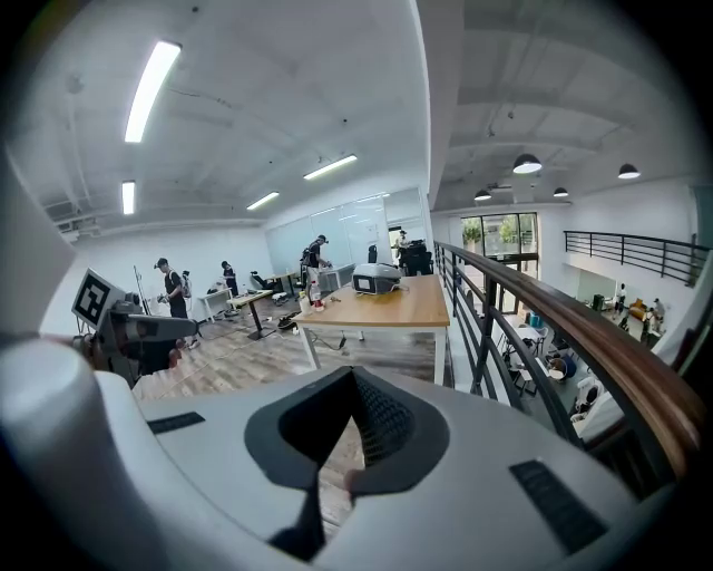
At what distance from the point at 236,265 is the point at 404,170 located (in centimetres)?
572.2

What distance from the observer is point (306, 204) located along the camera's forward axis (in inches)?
187.14

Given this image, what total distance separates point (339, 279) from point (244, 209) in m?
4.345

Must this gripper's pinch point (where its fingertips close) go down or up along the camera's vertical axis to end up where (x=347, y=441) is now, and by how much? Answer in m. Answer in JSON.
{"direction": "down", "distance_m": 0.985}

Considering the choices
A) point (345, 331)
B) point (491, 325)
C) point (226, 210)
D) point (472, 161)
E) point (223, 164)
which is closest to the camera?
point (491, 325)

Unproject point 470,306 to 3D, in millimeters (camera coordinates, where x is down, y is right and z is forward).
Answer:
(172, 913, 1173)

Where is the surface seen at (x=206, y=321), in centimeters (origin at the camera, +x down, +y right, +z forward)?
(113.8, -447.9, 411.7)

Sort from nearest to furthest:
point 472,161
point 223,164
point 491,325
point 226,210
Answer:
point 491,325
point 223,164
point 472,161
point 226,210

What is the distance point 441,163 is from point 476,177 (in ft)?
14.645

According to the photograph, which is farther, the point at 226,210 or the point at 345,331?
the point at 226,210

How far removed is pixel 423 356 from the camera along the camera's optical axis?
5.144ft

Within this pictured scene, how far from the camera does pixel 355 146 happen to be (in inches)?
133.14

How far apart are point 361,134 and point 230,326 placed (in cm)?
528.3

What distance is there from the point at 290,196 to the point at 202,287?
153.21 inches

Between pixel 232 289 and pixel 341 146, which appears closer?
pixel 341 146

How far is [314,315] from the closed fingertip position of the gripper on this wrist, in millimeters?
1121

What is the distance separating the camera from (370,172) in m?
3.792

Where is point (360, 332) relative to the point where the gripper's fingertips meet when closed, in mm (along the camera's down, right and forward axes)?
(566, 83, 1996)

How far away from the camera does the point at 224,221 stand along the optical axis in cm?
440.1

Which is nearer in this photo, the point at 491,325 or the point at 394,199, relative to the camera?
the point at 491,325

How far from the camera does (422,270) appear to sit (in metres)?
2.850

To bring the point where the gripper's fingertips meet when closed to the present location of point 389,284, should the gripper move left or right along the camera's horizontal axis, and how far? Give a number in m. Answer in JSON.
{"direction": "right", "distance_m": 0.286}

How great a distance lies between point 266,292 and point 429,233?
11.974ft

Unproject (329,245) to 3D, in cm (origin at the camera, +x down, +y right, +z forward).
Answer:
(-110.8, -72.8, 479.3)

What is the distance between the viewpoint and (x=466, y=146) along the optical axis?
3004 millimetres

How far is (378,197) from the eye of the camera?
3964mm

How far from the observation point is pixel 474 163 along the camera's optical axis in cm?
378.3
